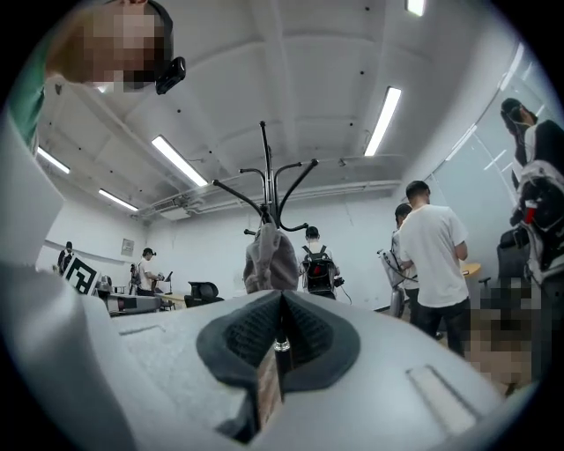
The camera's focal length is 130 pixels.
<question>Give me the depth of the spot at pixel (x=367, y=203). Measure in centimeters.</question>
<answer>307.7 centimeters.</answer>
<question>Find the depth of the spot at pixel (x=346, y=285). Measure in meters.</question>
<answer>2.566 meters.</answer>
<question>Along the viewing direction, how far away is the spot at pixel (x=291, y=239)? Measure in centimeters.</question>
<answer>306.2 centimeters.</answer>
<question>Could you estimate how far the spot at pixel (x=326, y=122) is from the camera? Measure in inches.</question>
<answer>91.8 inches.</answer>
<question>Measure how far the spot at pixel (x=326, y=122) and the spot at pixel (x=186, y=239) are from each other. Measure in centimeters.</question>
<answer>475.4 centimeters.</answer>
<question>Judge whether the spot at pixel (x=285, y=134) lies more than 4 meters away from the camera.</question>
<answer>No.</answer>
